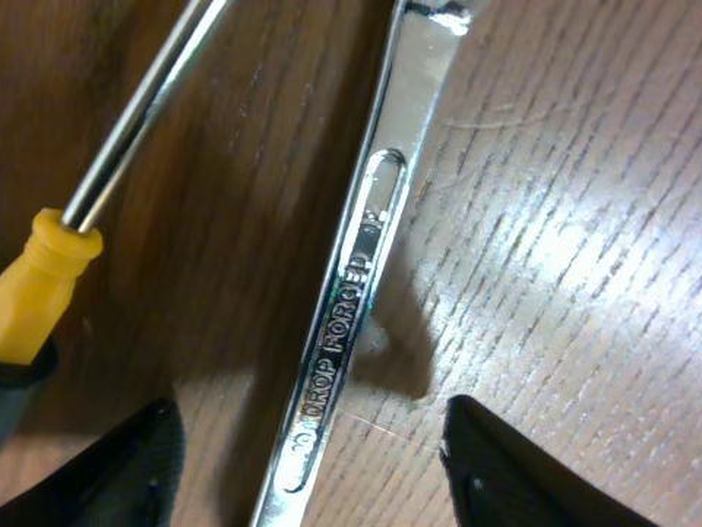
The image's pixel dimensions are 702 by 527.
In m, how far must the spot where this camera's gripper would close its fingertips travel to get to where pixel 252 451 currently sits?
0.017

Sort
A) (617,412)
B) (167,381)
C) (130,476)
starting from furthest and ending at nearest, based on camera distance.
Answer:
(617,412) > (167,381) > (130,476)

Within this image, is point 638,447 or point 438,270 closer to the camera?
point 438,270

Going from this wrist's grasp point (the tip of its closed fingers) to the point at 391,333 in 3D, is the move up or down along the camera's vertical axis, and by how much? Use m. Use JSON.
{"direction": "up", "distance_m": 0.020}

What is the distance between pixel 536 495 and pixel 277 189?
0.194ft

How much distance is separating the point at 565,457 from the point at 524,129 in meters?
0.084

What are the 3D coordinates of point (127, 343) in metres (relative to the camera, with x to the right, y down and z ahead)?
(-0.043, 0.015, 0.087)

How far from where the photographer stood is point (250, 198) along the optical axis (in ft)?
0.267

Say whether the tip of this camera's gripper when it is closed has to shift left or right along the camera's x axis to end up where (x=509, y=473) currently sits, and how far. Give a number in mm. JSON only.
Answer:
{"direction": "right", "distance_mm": 31}

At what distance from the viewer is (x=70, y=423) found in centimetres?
9.2

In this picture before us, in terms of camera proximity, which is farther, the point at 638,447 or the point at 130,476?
the point at 638,447

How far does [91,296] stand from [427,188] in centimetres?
6.4

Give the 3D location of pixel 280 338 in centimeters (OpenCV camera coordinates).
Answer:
(-1.4, 1.5, 9.3)

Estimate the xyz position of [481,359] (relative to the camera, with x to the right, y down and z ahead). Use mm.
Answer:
(28, 21, 106)

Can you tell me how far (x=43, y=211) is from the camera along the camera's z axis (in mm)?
70

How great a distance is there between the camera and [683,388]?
0.398 ft

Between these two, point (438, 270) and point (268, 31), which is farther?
point (438, 270)

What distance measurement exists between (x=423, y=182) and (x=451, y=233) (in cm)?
1.2

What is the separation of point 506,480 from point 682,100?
0.075m

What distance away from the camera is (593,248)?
100mm

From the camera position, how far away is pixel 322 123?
0.260 ft

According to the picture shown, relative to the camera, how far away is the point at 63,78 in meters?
0.068

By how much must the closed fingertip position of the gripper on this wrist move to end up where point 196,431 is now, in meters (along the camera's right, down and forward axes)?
(-0.024, 0.001, 0.004)

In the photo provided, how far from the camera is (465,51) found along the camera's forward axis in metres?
0.080

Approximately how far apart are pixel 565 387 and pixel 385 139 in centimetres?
7.4

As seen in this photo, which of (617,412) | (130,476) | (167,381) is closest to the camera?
(130,476)

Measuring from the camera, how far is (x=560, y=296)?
0.339 feet
